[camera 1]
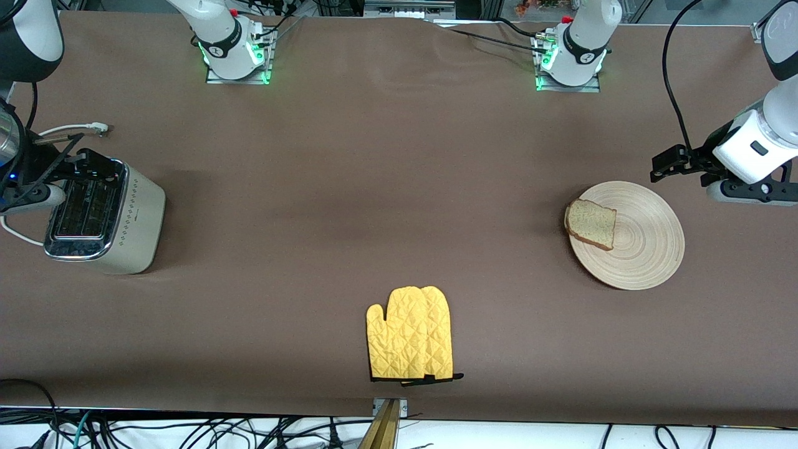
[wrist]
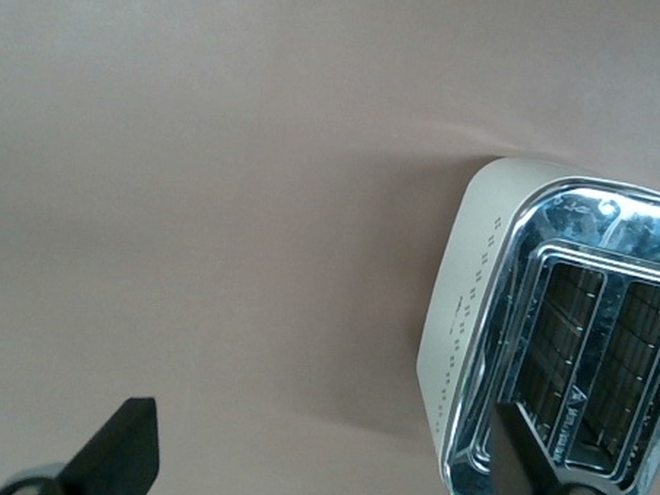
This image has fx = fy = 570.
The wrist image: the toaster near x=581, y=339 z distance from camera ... 36.7 cm
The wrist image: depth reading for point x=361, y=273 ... 54.7 cm
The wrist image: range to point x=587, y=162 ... 51.4 cm
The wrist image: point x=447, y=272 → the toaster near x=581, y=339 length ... 14.4 cm
